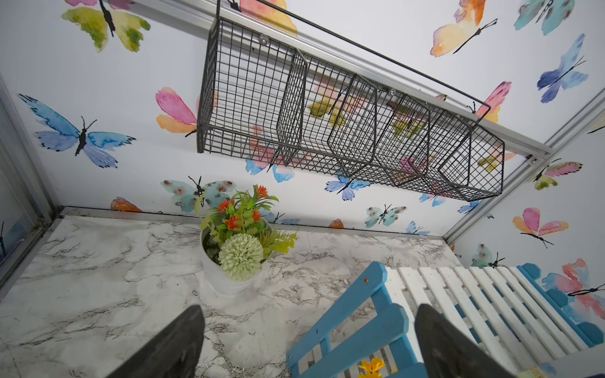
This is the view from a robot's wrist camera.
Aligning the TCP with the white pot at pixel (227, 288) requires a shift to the left.
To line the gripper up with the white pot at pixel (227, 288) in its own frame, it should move 0.139 m left and 0.228 m down.
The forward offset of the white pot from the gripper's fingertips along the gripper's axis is 0.206 m.
